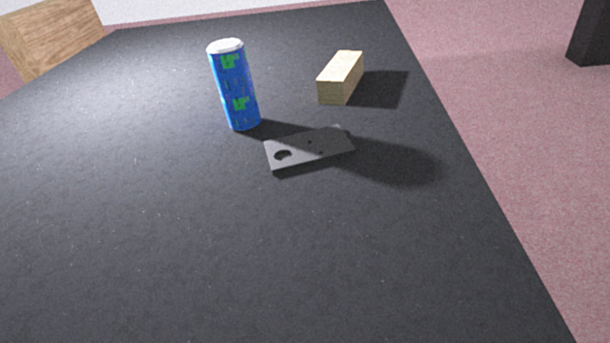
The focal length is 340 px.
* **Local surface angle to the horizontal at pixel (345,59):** 0°
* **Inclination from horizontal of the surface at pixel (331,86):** 90°
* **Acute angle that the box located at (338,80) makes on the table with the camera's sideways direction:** 69°
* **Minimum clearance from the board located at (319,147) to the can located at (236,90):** 56mm
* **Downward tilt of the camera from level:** 38°
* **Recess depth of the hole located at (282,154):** 7mm
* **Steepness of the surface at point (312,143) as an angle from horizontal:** 1°
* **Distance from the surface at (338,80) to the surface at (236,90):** 167mm
